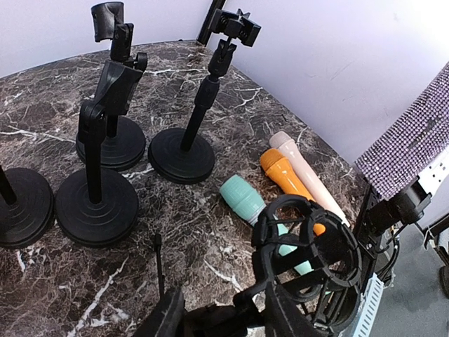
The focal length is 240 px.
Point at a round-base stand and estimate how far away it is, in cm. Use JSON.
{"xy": [186, 168], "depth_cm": 35.5}
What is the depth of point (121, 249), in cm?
26.3
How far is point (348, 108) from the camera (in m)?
0.601
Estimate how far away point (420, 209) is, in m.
0.342
